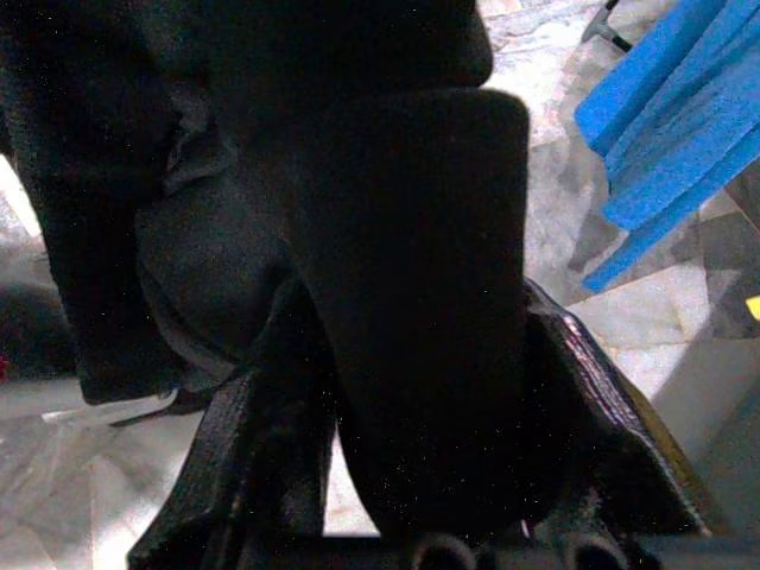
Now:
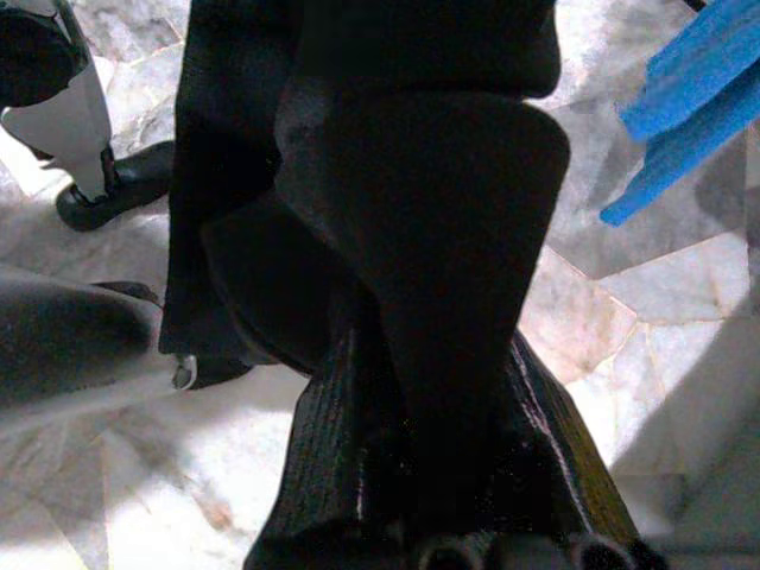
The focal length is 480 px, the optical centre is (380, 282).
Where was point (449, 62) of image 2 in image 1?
moved
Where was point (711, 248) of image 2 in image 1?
[672, 276]
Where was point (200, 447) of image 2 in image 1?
hidden
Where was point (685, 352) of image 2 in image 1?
[652, 373]
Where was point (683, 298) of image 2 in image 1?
[647, 323]
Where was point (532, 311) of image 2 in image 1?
hidden
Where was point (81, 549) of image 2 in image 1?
out of view
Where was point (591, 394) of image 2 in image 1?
hidden
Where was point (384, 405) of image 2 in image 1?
on the gripper
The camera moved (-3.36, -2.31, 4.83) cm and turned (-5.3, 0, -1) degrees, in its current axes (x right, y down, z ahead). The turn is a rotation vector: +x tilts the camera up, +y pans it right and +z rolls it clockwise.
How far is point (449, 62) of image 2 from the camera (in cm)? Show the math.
Match in image 1: it moved, so can't triangulate
Depth by eye ≈ 6.3 cm
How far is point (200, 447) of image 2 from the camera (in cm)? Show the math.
Match in image 1: hidden, so can't triangulate
Depth by eye ≈ 61.8 cm
